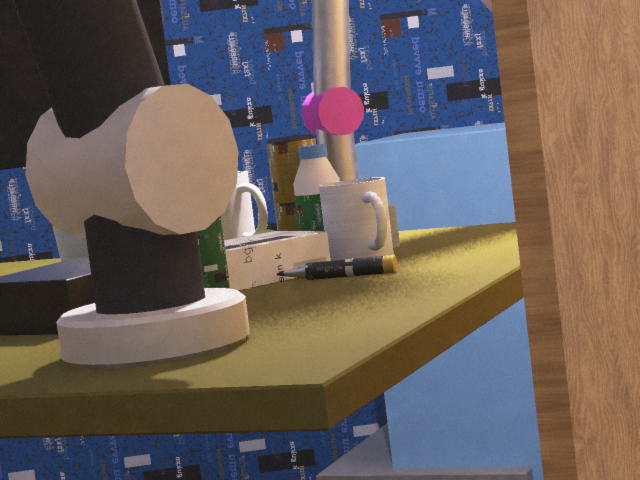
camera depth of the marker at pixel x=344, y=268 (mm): 1404
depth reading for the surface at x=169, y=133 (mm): 1059
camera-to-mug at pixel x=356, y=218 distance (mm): 1476
